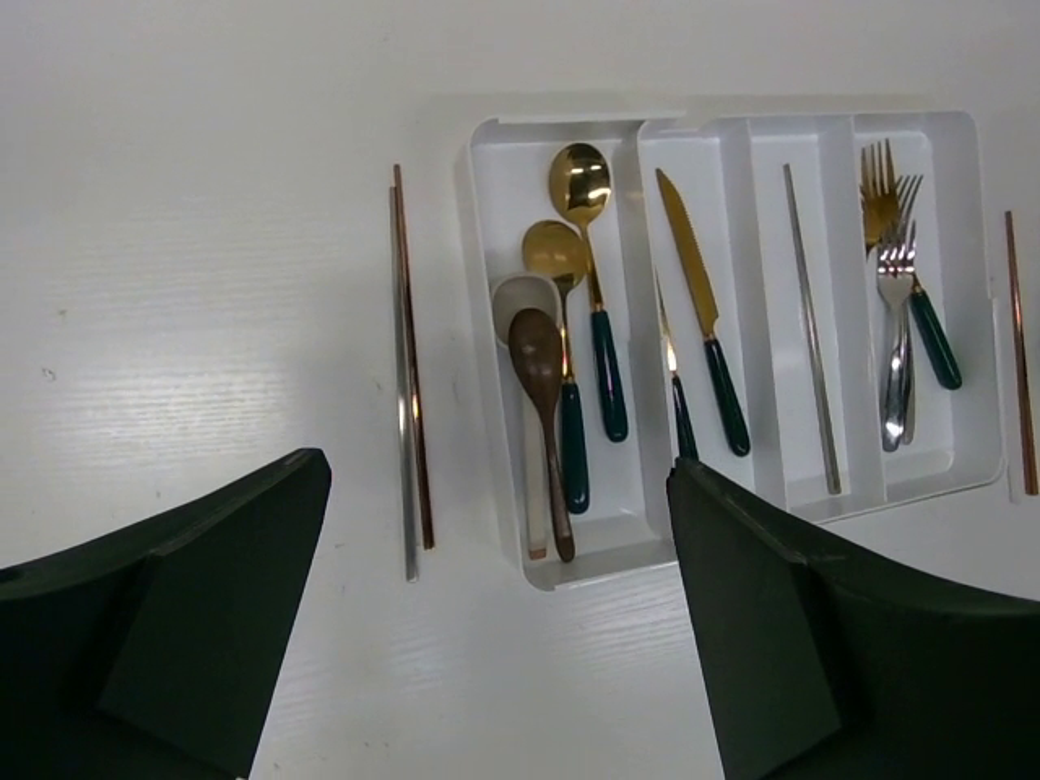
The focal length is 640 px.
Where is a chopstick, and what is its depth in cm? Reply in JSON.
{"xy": [1009, 220], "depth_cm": 49.9}
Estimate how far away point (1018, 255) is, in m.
0.50
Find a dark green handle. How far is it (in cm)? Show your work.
Location: (608, 372)
Edge pixels: (599, 310), (617, 441)
Size in the image = sqrt((617 - 599)**2 + (441 - 310)**2) = 132 px
Physical size ~ 8.3 cm
Depth = focal length * physical size / size in the image = 640 * 8.3 / 132 = 40.2 cm
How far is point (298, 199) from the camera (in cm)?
35.8
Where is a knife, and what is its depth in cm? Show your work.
Location: (732, 413)
Edge pixels: (670, 181), (744, 456)
Size in the image = sqrt((744 - 670)**2 + (456 - 181)**2) = 285 px
Physical size ~ 18.7 cm
Depth = focal length * physical size / size in the image = 640 * 18.7 / 285 = 42.0 cm
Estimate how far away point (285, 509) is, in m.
0.13
